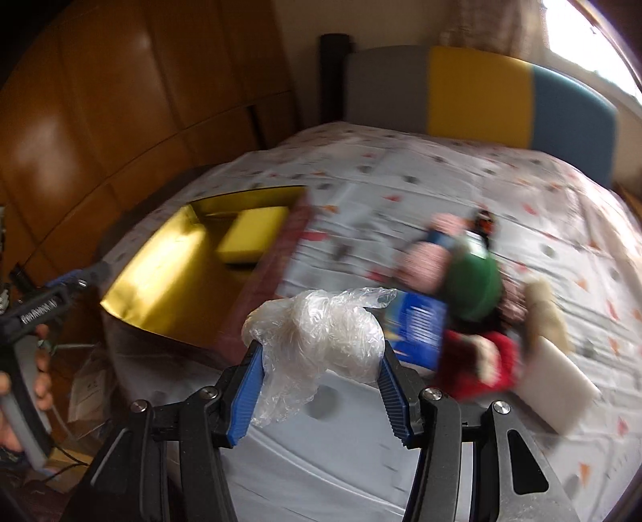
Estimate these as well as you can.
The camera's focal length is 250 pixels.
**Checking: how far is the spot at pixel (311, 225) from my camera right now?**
About 367 millimetres from the camera.

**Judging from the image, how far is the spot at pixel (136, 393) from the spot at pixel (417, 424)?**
Looks like 318 millimetres.

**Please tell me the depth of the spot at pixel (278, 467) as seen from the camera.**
It's about 157 millimetres away.

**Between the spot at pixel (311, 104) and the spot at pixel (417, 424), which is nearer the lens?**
the spot at pixel (417, 424)

